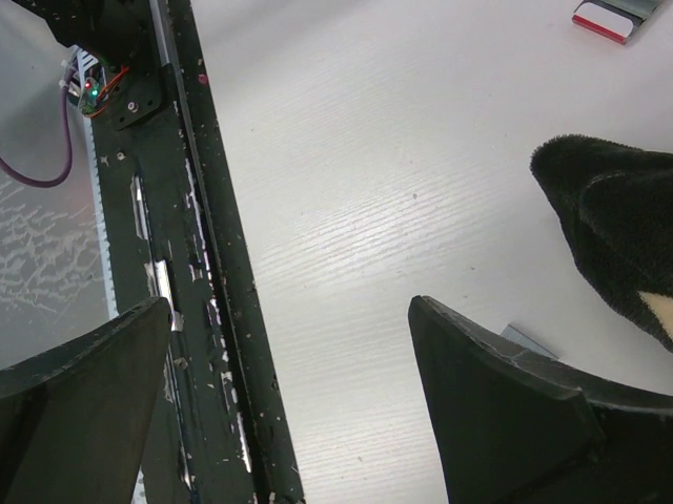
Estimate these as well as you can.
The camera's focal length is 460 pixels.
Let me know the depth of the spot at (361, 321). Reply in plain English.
Around 0.355 meters.

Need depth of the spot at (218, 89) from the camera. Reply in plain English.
0.441 meters or so.

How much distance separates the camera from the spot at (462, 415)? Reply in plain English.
0.107 meters or so.

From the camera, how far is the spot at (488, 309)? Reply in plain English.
About 0.326 meters from the camera.

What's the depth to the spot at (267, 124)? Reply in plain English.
0.414 meters, roughly.

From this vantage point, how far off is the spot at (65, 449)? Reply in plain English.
Roughly 0.076 meters from the viewpoint.

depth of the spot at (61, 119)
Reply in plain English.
Somewhere near 0.509 meters.

